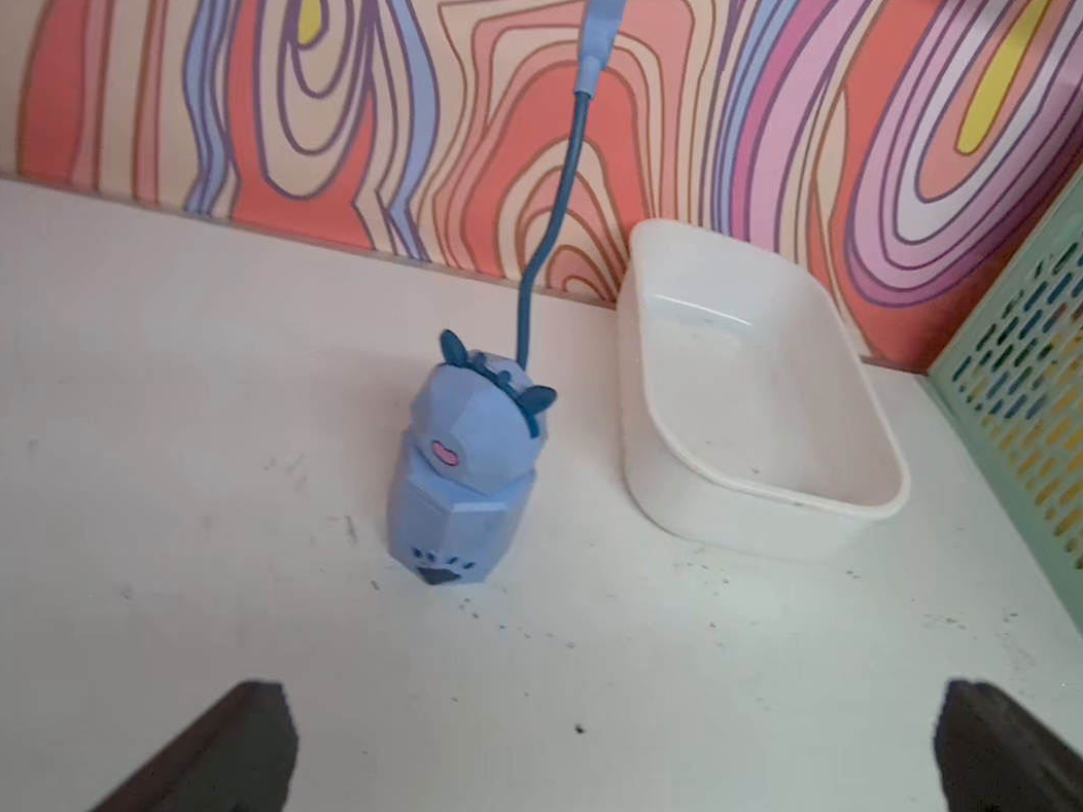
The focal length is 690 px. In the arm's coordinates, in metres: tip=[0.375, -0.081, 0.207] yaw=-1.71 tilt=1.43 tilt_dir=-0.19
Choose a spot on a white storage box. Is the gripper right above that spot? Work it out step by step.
White storage box: at (761, 452)
Spot straight below the gripper: below the image
Offset right in the image ≈ 0.178 m
Offset up in the image ≈ 0.286 m
Image right, in the arm's axes = (cos(yaw), sin(yaw)) = (cos(-1.71), sin(-1.71)) = (-0.139, -0.990)
Image up, in the arm's axes = (-sin(yaw), cos(yaw)) = (0.990, -0.139)
Move = offset right · image right + offset up · image up = 0.178 · (-0.139, -0.990) + 0.286 · (0.990, -0.139) = (0.258, -0.216) m
Target = tip + move = (0.375, -0.081) + (0.258, -0.216) = (0.633, -0.297) m
Distance to move = √(0.258² + (-0.216)²) = 0.336 m
Lined up (within 0.02 m)? 0.336 ≥ 0.02, so no
